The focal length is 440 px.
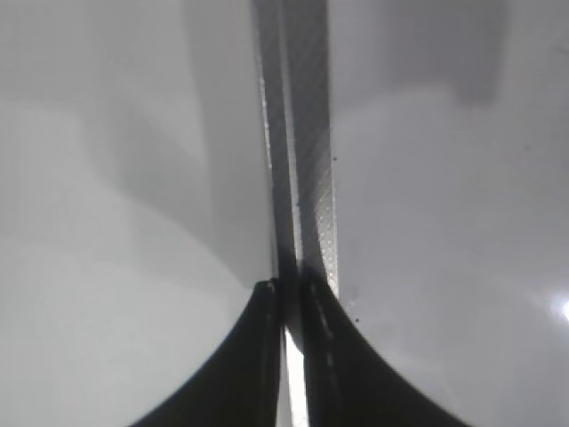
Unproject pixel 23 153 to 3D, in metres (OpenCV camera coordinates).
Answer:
(-0.060, -0.011, 0.102)

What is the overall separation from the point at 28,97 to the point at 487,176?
112 mm

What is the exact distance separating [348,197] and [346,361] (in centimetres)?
4.5

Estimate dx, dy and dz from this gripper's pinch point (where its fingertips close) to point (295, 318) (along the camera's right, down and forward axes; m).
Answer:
(0.000, -0.002, 0.002)

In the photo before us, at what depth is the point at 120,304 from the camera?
0.119 m

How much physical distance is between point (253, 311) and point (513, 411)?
4.17 inches

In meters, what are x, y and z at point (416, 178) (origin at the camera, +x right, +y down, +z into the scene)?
(0.034, -0.005, 0.112)

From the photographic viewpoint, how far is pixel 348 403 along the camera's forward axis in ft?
0.218

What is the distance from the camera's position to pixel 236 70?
10.0 centimetres

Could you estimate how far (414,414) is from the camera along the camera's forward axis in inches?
2.50

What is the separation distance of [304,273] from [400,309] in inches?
1.25

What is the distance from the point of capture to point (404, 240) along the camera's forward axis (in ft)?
0.389

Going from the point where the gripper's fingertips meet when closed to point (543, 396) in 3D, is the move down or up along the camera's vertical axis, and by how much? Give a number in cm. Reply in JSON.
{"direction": "down", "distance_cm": 2.9}

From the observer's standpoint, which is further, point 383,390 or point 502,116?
point 502,116

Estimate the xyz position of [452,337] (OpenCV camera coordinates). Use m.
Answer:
(0.050, 0.042, 0.132)

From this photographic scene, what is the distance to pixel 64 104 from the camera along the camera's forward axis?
0.099 meters

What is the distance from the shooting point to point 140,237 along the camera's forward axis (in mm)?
112

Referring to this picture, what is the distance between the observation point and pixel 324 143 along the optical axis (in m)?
0.107

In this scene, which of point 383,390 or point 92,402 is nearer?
point 383,390

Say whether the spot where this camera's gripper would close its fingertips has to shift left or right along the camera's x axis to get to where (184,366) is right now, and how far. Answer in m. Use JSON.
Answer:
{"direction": "left", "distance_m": 0.032}

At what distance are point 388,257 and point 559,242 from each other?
48mm

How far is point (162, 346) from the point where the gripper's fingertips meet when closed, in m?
0.038

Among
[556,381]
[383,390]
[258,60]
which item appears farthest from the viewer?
[556,381]

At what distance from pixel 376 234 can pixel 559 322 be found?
0.067 m

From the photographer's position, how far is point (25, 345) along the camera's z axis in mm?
120

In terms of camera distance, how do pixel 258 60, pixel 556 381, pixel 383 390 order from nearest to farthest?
pixel 383 390
pixel 258 60
pixel 556 381

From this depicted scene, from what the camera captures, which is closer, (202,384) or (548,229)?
(202,384)
